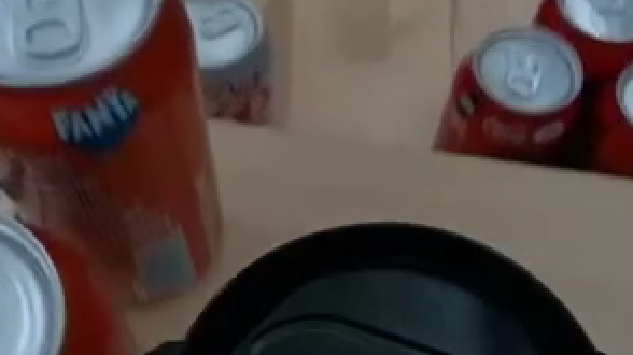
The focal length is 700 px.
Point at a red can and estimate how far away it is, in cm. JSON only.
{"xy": [513, 108], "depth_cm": 33.4}
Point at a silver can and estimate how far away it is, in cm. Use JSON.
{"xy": [227, 16], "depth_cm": 35.2}
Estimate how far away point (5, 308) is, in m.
0.128
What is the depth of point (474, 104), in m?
0.345
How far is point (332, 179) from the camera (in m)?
0.290
